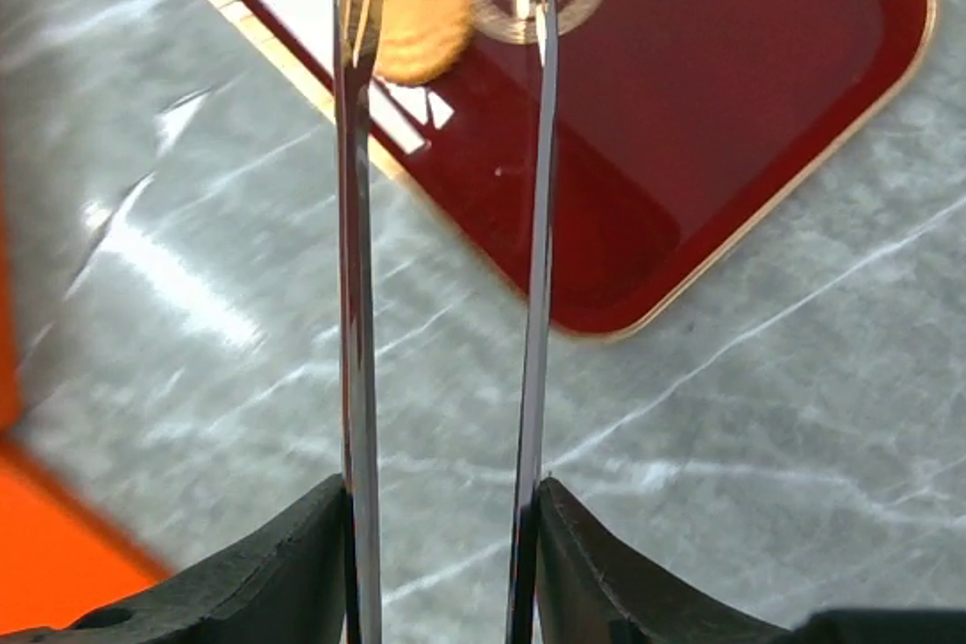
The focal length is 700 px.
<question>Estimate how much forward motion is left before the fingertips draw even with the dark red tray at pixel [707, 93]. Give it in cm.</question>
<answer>Approximately 16.2 cm.</answer>
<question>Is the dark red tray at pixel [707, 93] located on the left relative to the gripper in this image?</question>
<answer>Nope.</answer>
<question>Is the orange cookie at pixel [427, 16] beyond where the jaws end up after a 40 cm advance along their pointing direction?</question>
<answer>Nope.</answer>
